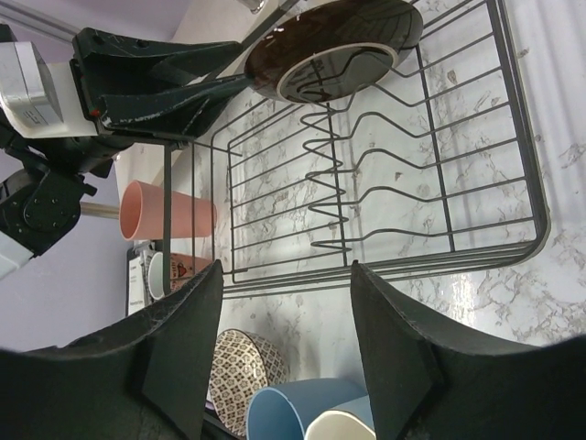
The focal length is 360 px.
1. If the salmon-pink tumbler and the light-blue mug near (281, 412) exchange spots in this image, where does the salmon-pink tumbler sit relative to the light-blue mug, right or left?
Right.
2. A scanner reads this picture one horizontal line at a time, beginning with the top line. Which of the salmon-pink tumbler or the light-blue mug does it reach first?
The salmon-pink tumbler.
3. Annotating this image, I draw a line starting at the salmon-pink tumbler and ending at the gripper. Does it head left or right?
Right.
